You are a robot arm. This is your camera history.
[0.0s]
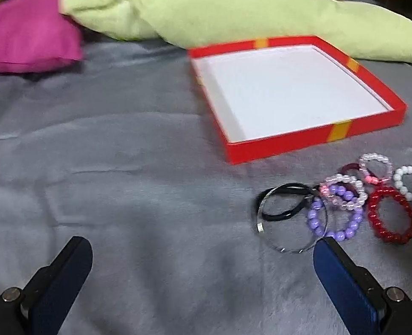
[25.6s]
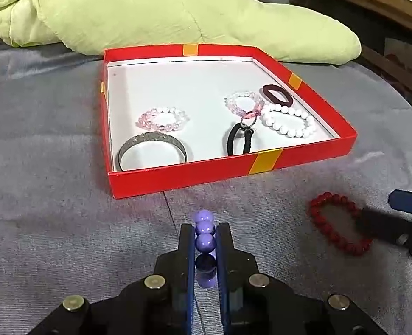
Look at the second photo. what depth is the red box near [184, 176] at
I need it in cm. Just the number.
21
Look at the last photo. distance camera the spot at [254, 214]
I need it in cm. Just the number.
21
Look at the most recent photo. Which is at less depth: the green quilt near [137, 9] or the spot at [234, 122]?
spot at [234, 122]
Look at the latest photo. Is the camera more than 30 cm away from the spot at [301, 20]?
yes
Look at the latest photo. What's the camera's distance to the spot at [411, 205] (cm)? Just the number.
18
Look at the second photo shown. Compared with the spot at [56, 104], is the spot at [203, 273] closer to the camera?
yes
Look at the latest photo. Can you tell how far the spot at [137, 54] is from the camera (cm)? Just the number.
37
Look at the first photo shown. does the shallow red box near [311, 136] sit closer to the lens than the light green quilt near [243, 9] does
yes
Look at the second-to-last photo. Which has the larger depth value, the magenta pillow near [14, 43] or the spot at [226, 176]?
magenta pillow near [14, 43]
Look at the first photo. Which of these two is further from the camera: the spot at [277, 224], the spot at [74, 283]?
spot at [277, 224]
